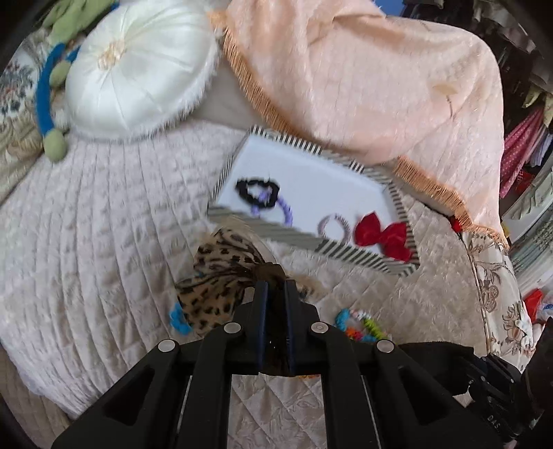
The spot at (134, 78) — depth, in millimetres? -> ~238 millimetres.
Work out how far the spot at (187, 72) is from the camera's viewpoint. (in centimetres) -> ~27.4 centimetres.
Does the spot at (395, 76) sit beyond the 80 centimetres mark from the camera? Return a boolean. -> False
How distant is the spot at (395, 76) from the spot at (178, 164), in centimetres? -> ~50.2 centimetres.
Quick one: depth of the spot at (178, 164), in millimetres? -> ~317 millimetres.
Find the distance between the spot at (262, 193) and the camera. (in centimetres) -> ~31.1 centimetres.
